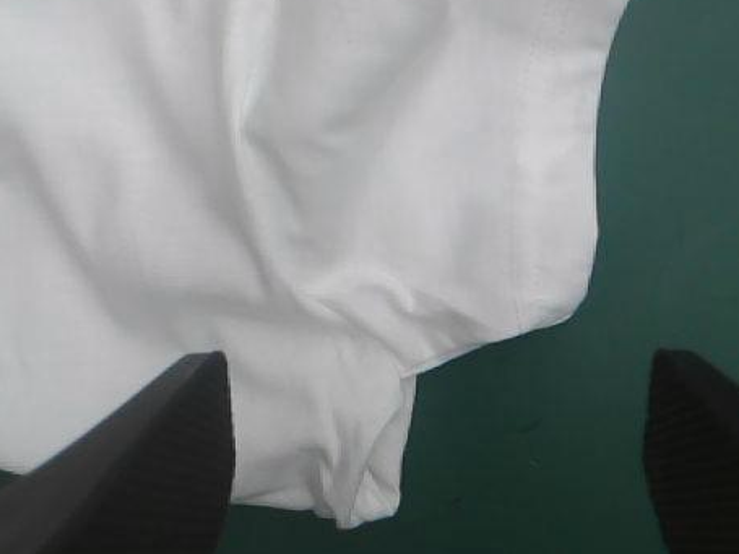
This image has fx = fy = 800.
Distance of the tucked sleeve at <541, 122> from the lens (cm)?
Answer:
22.2 centimetres
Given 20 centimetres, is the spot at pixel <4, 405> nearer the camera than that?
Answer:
No
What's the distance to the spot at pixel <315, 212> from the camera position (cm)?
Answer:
22.1 centimetres
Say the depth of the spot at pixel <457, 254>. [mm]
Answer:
226 millimetres
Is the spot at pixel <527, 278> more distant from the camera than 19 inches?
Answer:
No
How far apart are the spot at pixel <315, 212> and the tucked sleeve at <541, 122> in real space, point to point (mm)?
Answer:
68 millimetres
